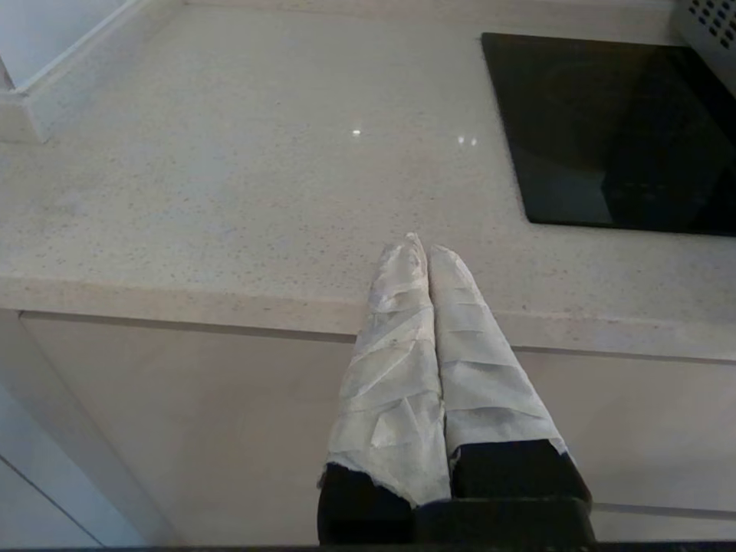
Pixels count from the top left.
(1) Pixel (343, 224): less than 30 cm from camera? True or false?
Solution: False
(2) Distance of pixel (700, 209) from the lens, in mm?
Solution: 448 mm
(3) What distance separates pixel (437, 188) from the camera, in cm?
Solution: 47.0 cm
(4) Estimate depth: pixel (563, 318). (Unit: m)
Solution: 0.366 m
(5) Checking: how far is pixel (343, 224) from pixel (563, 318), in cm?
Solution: 19.5 cm
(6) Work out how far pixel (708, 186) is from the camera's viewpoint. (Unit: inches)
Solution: 18.6 in
